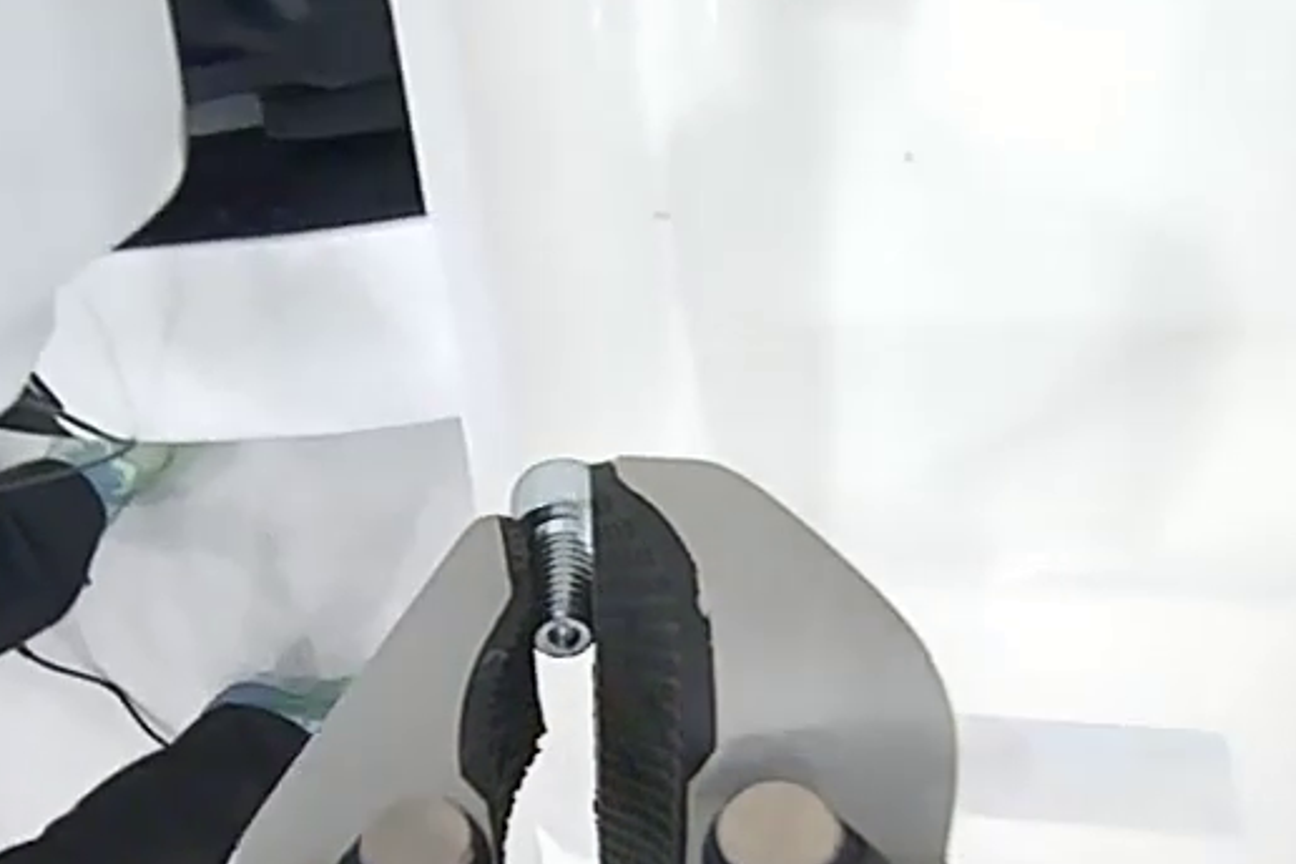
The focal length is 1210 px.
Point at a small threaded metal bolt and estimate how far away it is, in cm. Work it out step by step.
Location: (551, 506)
Endpoints: (548, 460), (562, 658)
Span in pixels = √((562 − 548)² + (658 − 460)²) = 198 px
Physical span ≈ 2.1 cm
Distance = focal length × physical span / span in pixels = 1210 × 2.1 / 198 = 12.8 cm
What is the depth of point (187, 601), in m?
1.346
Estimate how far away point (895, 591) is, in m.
0.295
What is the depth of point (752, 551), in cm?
11.0
